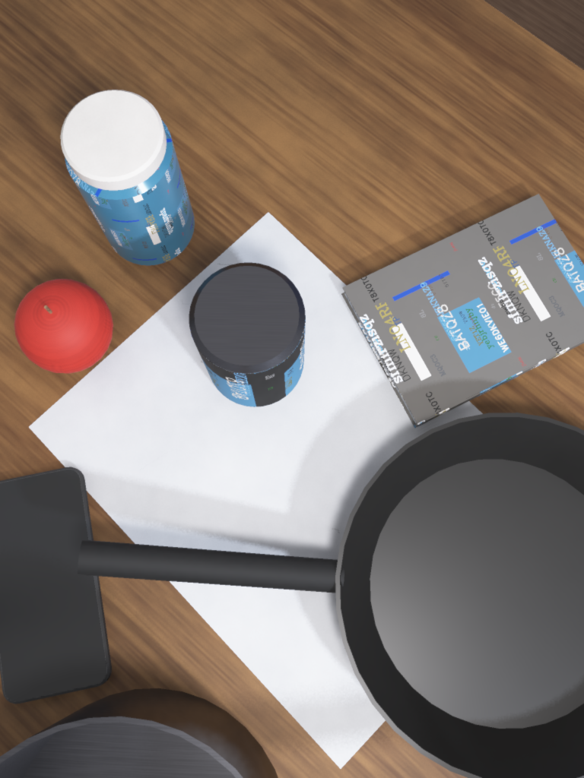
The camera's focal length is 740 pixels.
Of point <150, 134> and the book at pixel <473, 309>, the one with the larger depth is the book at pixel <473, 309>.
Of the pair point <529, 473> and the can at pixel <250, 333>, the one farther out is point <529, 473>.
The vector from the book at pixel <473, 309> to the jar at pixel <128, 175> has a length of 27.1 cm.
The depth of point <255, 346> is 46.2 cm.
Point <554, 175> is at a depth of 60.8 cm.
The phone at pixel <48, 589> has a depth from the camera of 52.7 cm.
In the comparison between point <553, 317> and the jar at pixel <128, 175>, the closer to the camera is the jar at pixel <128, 175>.
distance from the phone at pixel <48, 589> to the can at pixel <250, 333> is roughly 23.9 cm
